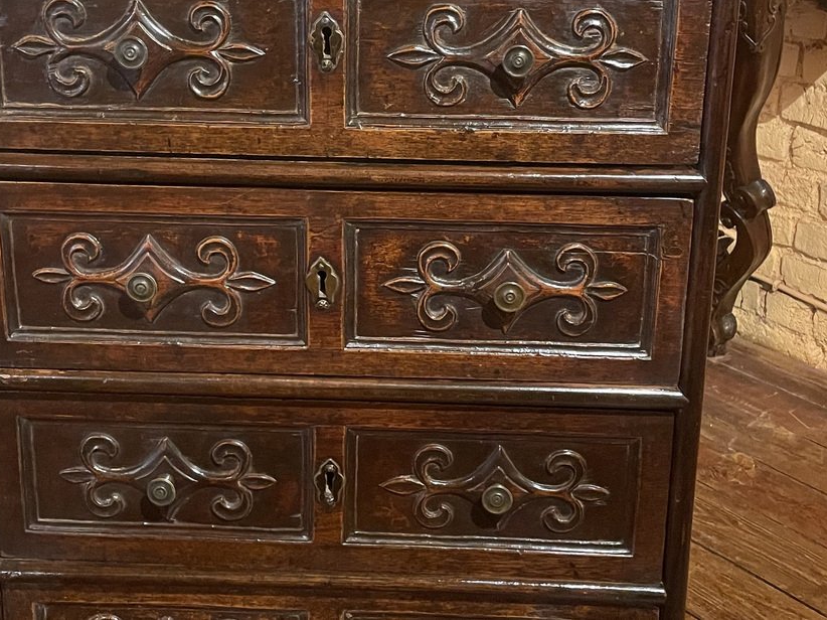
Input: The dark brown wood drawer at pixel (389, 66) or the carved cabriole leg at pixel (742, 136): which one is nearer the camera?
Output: the dark brown wood drawer
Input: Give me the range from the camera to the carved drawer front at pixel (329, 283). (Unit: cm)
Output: about 158.9 centimeters
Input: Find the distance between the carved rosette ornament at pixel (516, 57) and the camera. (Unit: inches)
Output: about 59.4 inches
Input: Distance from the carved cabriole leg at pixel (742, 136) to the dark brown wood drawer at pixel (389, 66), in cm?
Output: about 111.8 centimeters
